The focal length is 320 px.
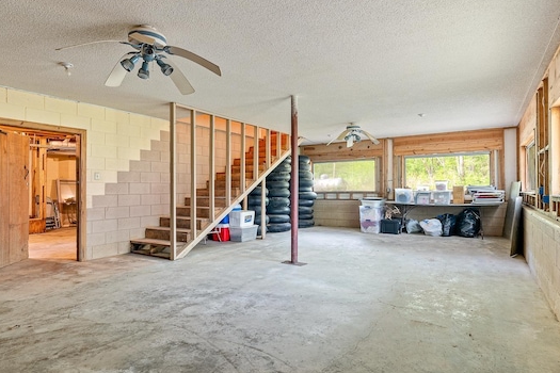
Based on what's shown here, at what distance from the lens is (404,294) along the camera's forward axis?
307 centimetres

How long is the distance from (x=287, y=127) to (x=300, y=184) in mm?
1848

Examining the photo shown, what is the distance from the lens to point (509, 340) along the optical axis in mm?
2077

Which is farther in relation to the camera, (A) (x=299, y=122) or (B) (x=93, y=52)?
(A) (x=299, y=122)

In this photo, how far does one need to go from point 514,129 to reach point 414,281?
5339 millimetres

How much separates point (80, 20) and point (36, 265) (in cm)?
367

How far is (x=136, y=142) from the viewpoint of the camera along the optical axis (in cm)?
573

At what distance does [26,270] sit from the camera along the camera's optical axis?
14.8 feet

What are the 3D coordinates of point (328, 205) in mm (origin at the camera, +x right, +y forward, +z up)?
(1378, 9023, -535)

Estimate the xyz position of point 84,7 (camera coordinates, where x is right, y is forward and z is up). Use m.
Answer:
(-1.39, 2.46, 1.28)

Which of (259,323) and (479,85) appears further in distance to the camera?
(479,85)

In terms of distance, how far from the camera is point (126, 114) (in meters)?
5.58

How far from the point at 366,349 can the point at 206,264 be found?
116 inches

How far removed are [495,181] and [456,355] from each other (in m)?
6.30

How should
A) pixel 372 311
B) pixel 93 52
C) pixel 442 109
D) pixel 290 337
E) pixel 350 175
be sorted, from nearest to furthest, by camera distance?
1. pixel 290 337
2. pixel 372 311
3. pixel 93 52
4. pixel 442 109
5. pixel 350 175

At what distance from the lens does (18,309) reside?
2.98 metres

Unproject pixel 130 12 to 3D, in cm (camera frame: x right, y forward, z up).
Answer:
(-109, 251, 128)

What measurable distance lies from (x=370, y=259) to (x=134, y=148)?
169 inches

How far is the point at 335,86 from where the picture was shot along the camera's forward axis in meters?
4.17

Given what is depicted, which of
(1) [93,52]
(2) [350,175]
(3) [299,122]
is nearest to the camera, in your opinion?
(1) [93,52]

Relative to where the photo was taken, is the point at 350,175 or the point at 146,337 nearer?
the point at 146,337

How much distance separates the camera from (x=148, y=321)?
2620mm

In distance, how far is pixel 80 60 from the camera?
11.2ft
